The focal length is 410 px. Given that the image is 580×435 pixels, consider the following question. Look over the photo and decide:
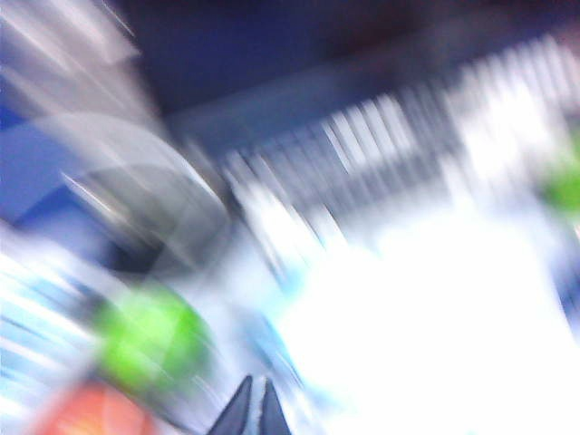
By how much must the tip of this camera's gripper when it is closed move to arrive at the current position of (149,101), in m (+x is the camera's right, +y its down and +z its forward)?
(-0.088, -0.116, 0.178)

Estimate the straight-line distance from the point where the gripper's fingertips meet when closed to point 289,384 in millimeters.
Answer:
271

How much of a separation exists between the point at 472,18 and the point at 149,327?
345mm

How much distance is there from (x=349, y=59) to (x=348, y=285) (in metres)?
0.183

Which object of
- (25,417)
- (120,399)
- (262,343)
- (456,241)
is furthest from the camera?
(456,241)

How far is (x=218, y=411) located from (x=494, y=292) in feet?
0.804

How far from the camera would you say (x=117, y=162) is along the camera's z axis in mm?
341

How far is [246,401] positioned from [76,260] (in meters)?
0.372

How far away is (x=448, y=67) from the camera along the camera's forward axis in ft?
1.150

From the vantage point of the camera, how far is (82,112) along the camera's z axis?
29.7cm

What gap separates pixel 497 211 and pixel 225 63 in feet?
1.083

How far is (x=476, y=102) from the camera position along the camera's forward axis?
0.502 meters

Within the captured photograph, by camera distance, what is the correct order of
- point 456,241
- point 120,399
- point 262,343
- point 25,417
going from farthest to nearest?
point 456,241 → point 262,343 → point 120,399 → point 25,417

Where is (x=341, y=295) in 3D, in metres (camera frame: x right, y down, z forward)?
(0.037, 0.066, 0.348)

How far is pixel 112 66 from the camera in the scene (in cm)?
25.7

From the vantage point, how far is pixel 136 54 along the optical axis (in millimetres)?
248

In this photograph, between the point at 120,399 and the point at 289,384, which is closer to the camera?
the point at 120,399

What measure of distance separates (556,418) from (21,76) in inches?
17.94

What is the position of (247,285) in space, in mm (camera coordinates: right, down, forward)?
(-51, 68, 417)

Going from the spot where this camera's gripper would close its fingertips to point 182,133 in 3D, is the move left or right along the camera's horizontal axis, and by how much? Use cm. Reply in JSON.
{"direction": "left", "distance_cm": 7.5}

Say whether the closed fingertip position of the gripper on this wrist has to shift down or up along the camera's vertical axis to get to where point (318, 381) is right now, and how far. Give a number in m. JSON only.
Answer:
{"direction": "down", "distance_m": 0.084}

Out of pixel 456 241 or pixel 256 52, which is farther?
pixel 456 241

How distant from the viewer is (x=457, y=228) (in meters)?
0.437

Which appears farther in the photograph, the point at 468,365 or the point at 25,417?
the point at 468,365

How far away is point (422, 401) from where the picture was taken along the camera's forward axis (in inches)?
11.46

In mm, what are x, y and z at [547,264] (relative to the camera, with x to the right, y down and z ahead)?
(240, 44, 397)

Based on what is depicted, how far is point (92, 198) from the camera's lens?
1.228ft
